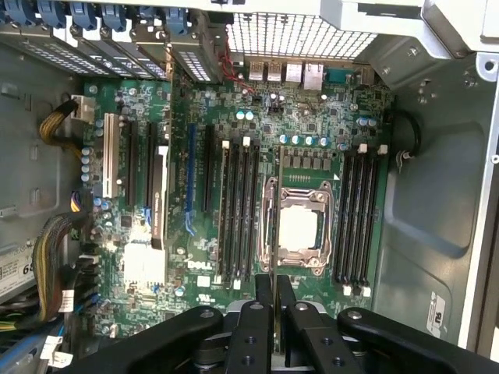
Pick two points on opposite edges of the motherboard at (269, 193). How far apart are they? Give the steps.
Actual size ≈ 30.6 cm
Opposite edges: (93, 207), (385, 184)
Apparent size = sqrt((385 - 93)^2 + (207 - 184)^2) = 293 px
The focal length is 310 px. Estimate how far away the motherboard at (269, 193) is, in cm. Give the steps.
Depth = focal length * actual size / apparent size = 310 * 30.6 / 293 = 32.4 cm
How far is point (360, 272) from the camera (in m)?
0.33
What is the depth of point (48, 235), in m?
0.25
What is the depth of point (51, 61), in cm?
26.3
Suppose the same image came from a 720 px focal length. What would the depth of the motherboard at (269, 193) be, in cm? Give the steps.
Depth = focal length * actual size / apparent size = 720 * 30.6 / 293 = 75.2 cm
